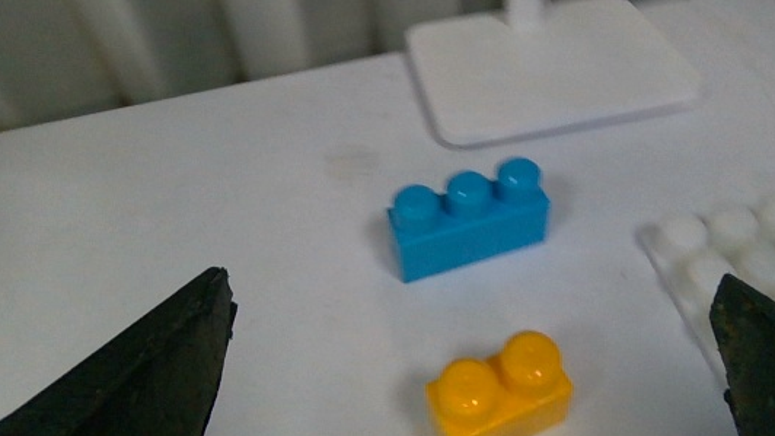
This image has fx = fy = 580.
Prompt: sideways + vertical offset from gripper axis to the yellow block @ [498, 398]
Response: right: 2.8 centimeters and down: 14.0 centimeters

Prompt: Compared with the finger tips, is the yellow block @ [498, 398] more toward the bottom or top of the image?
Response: bottom

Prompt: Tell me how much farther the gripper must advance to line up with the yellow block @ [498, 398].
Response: 9.2 centimeters

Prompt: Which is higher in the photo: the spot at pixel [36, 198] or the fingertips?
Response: the spot at pixel [36, 198]

